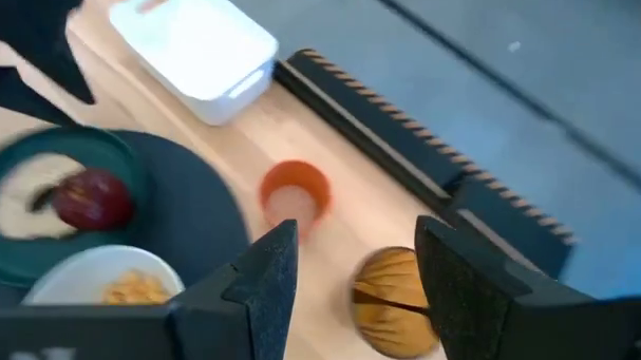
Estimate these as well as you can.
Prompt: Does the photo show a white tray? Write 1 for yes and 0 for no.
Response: 1

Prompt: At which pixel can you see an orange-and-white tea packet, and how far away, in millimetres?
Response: no orange-and-white tea packet in this image

